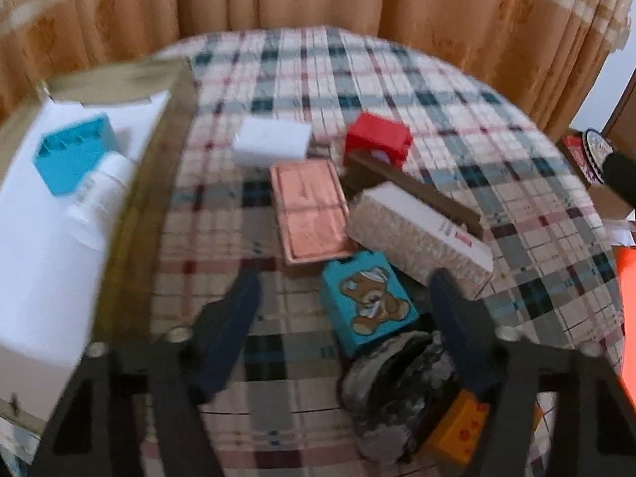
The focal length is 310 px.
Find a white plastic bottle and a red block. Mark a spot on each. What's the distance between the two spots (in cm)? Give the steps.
White plastic bottle: at (101, 193), depth ≈ 13.2 cm
Red block: at (390, 139), depth ≈ 20.3 cm
Gap across the image ≈ 17.2 cm
Depth gap = 20.3 - 13.2 = 7.1 cm
Straight-line distance = sqrt(gap across the image^2 + depth gap^2) = sqrt(17.2^2 + 7.1^2) = 18.6 cm
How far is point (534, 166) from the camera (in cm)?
23.9
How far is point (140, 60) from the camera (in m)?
0.452
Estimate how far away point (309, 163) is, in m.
0.199
